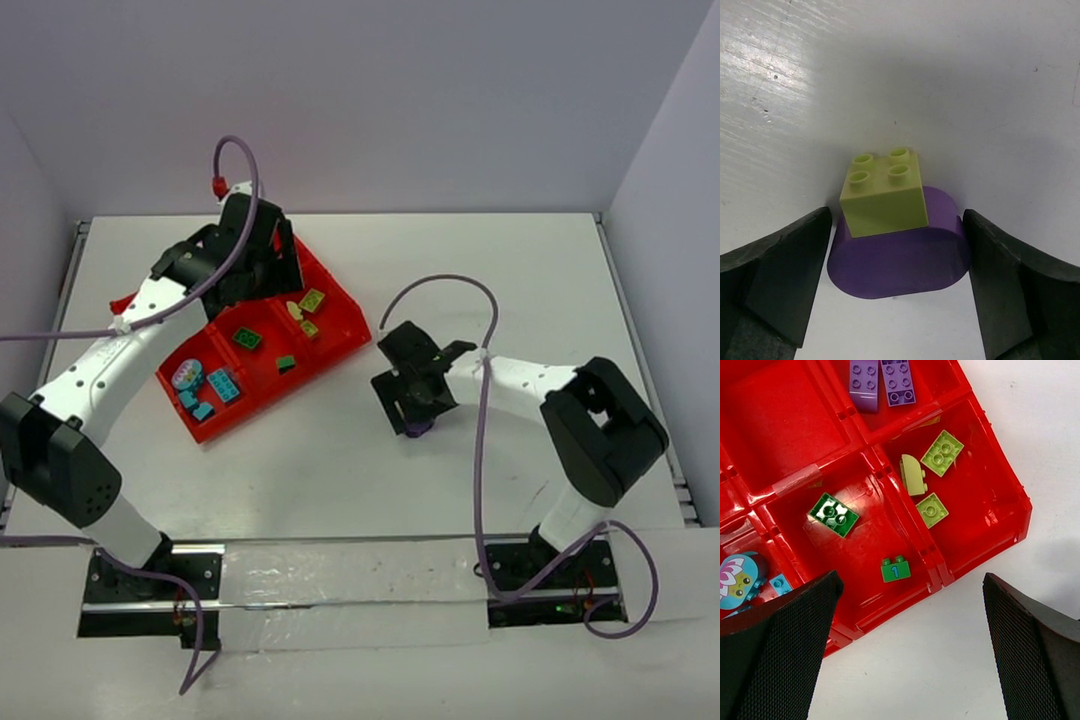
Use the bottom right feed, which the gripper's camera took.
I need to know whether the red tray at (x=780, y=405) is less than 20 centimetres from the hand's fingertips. no
